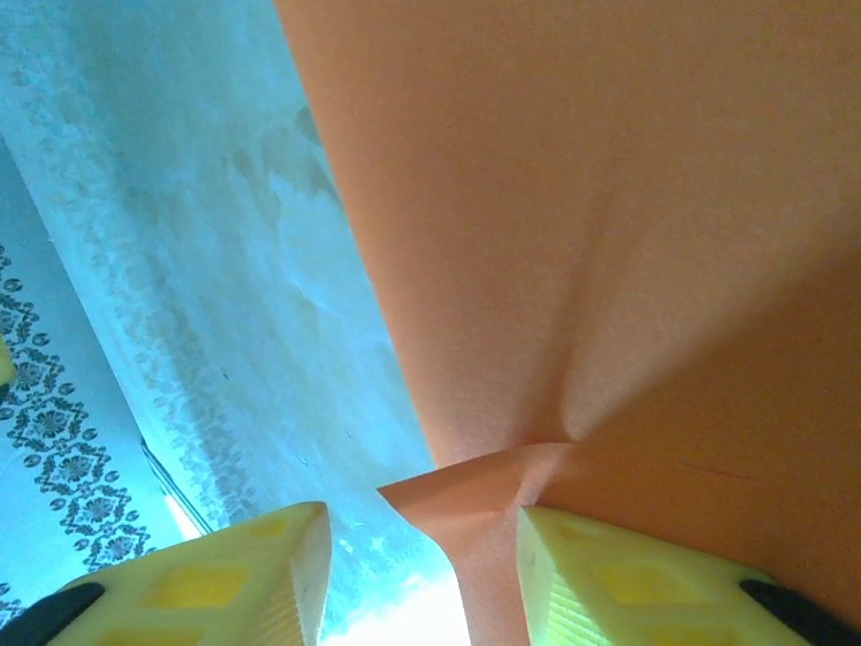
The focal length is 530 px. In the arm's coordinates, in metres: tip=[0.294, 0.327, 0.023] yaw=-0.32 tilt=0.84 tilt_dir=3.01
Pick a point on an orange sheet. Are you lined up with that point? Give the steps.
Orange sheet: pixel (602, 195)
Where the gripper would land if it went straight down: (466, 502)
Offset right in the image ≈ 0.012 m
Offset up in the image ≈ 0.060 m
Image right, in the arm's axes = (cos(yaw), sin(yaw)) = (cos(-0.32), sin(-0.32)) = (0.949, -0.315)
Image up, in the arm's axes = (-sin(yaw), cos(yaw)) = (0.315, 0.949)
Move = offset right × image right + offset up × image up = 0.012 × (0.949, -0.315) + 0.060 × (0.315, 0.949) = (0.030, 0.053) m
New position = tip + move = (0.294, 0.327) + (0.030, 0.053) = (0.324, 0.380) m
Distance to move = √(0.030² + 0.053²) = 0.061 m
Lined up (within 0.02 m)? 0.061 ≥ 0.02, so no
